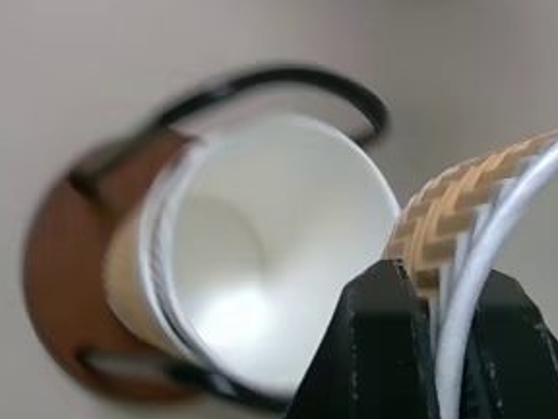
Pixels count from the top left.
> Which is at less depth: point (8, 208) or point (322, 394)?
point (322, 394)
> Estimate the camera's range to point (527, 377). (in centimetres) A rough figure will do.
7
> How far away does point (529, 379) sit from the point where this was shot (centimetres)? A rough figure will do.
7
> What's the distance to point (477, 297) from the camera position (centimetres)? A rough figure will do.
7
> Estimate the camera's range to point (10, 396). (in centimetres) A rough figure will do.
28
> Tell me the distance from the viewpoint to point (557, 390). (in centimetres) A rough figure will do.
7
